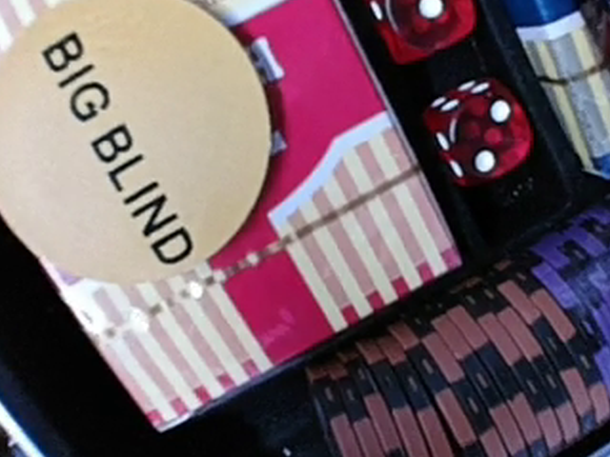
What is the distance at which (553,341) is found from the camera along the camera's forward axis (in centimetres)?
10.3

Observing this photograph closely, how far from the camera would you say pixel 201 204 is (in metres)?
0.101

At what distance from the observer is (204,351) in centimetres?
11.2

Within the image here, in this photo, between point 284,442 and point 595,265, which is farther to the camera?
point 284,442

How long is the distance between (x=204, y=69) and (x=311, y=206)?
0.029 m

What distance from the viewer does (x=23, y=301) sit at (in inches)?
3.98

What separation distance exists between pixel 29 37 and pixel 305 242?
56 millimetres

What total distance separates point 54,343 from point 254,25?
6.2 cm

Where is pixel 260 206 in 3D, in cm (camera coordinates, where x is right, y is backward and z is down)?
(-0.7, -10.6, -0.4)

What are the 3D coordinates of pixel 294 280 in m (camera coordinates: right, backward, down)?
(-0.002, -0.111, 0.009)

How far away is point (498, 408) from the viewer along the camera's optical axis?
0.336 feet

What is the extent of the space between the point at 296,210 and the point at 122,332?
1.46 inches

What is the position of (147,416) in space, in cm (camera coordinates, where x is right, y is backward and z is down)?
(-2.9, -11.4, 3.4)

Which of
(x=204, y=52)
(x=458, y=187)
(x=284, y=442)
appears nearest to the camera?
(x=204, y=52)

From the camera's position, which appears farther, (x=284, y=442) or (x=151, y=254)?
(x=284, y=442)

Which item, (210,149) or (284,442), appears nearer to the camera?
(210,149)

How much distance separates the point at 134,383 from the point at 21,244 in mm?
31

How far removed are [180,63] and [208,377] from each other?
0.055 metres

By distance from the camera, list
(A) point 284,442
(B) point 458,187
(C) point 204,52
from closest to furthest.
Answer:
(C) point 204,52, (B) point 458,187, (A) point 284,442

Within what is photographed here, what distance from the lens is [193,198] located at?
10.1cm

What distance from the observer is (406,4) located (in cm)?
10.6

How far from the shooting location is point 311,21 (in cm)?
10.0

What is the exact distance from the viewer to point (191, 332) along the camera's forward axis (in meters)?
0.111
